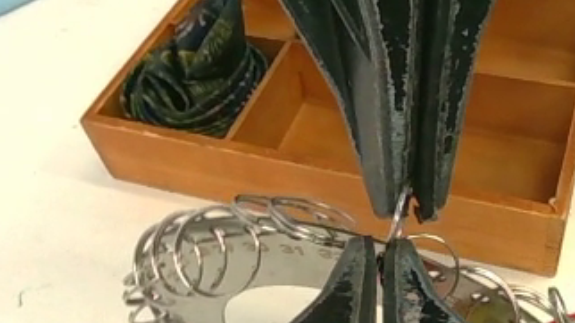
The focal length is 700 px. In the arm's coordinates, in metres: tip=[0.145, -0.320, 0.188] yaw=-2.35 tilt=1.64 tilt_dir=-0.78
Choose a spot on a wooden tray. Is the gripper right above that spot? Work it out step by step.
Wooden tray: pixel (533, 159)
Where the gripper would land: (380, 252)
Offset right in the image ≈ 0.068 m
Offset up in the image ≈ 0.180 m
Image right, in the arm's axes = (cos(yaw), sin(yaw)) = (cos(-2.35), sin(-2.35)) = (-0.703, -0.711)
Image up, in the arm's axes = (-sin(yaw), cos(yaw)) = (0.711, -0.703)
Move = offset right * image right + offset up * image up = 0.068 * (-0.703, -0.711) + 0.180 * (0.711, -0.703) = (0.080, -0.175) m
Target = tip + move = (0.145, -0.320) + (0.080, -0.175) = (0.225, -0.495) m
Distance to move = sqrt(0.080^2 + (-0.175)^2) = 0.192 m
Lined up (within 0.02 m)? 0.192 >= 0.02, so no
